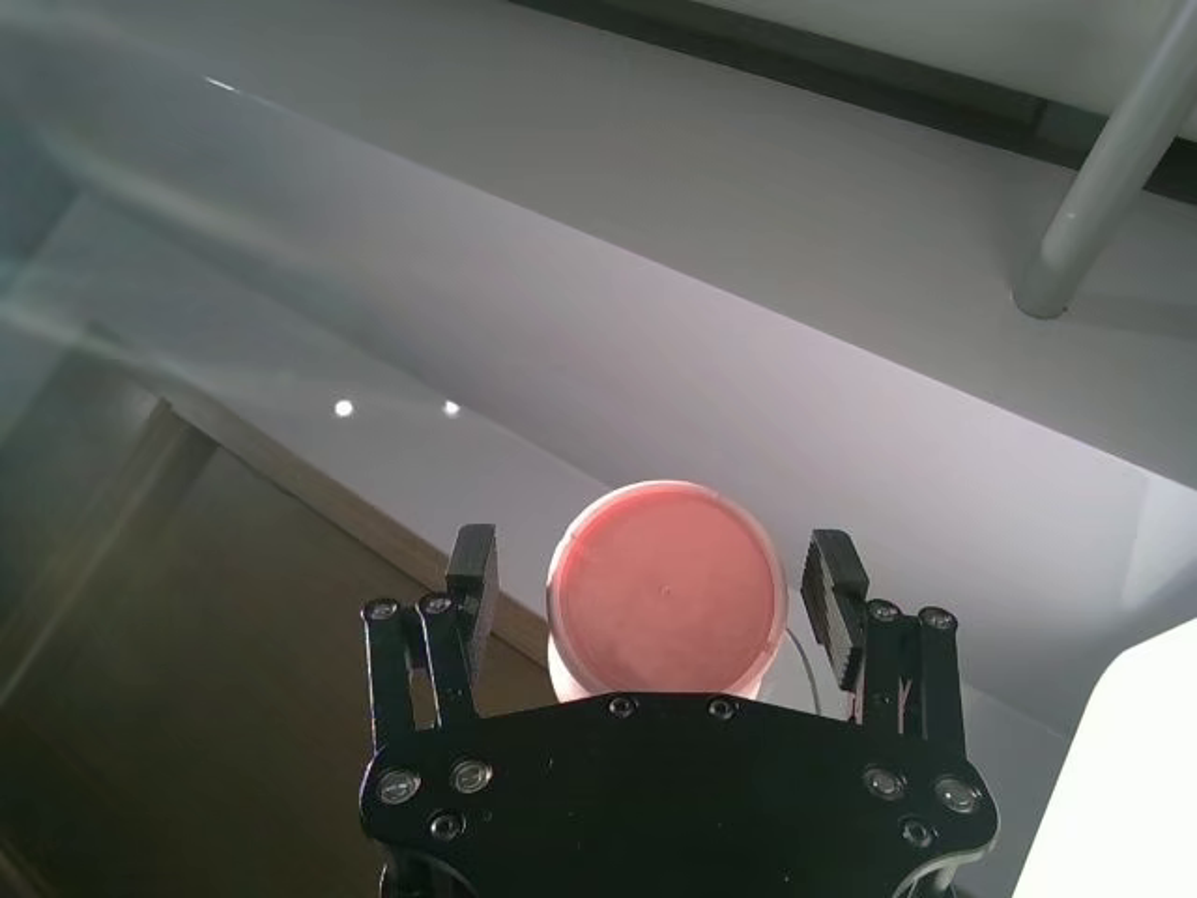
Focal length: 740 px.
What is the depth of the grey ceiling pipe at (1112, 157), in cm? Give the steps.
True span ≈ 4.5 cm
Edge pixels: (1094, 146), (1145, 178)
Apparent span = sqrt((1145 - 1094)^2 + (178 - 146)^2) = 60 px
Depth = focal length * true span / apparent span = 740 * 4.5 / 60 = 55.5 cm
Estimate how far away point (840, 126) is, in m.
0.865
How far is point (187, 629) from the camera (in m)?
1.254
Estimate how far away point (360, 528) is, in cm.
127.3
